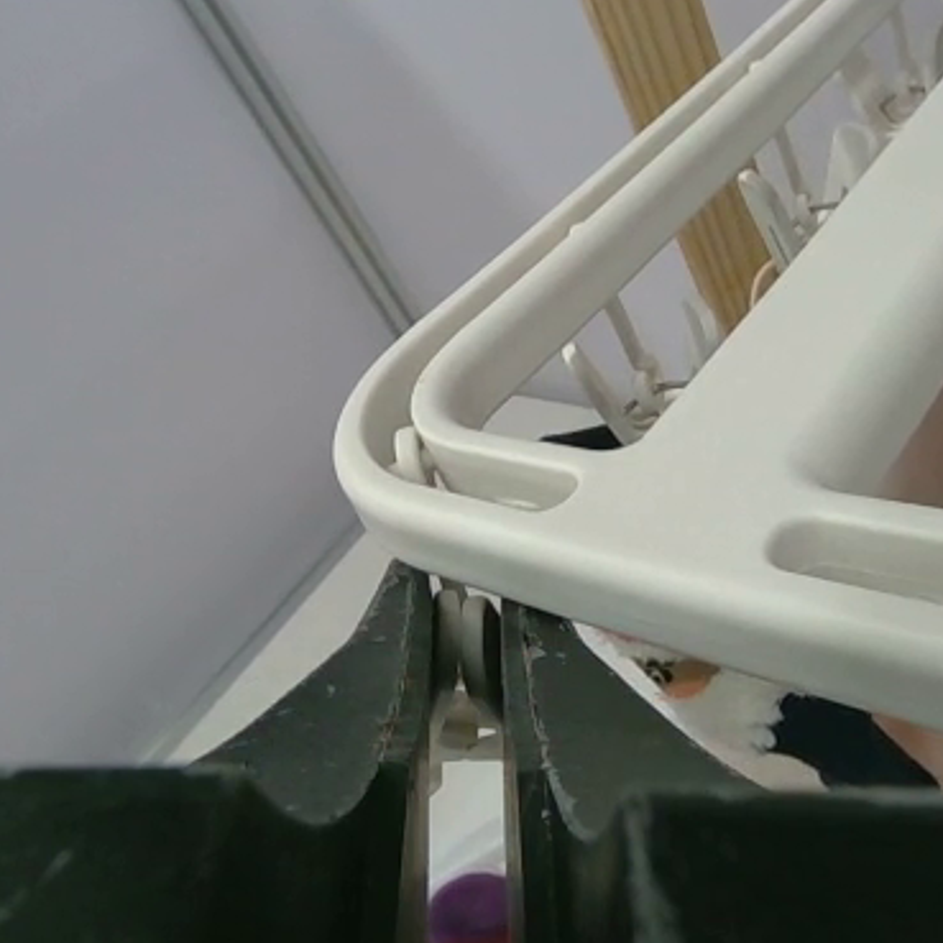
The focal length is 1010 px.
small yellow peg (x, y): No small yellow peg visible
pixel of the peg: column 458, row 714
